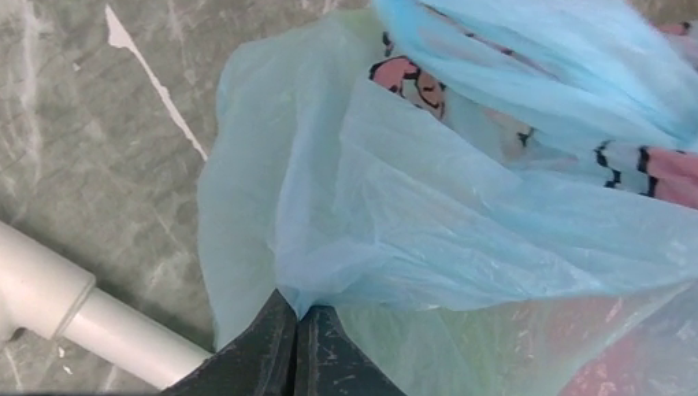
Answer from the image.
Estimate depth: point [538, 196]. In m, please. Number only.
0.14
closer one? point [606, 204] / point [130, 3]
point [606, 204]
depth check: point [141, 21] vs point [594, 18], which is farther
point [141, 21]
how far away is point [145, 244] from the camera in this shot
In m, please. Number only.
0.29
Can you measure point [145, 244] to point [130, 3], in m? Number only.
0.12
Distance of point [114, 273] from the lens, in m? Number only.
0.28
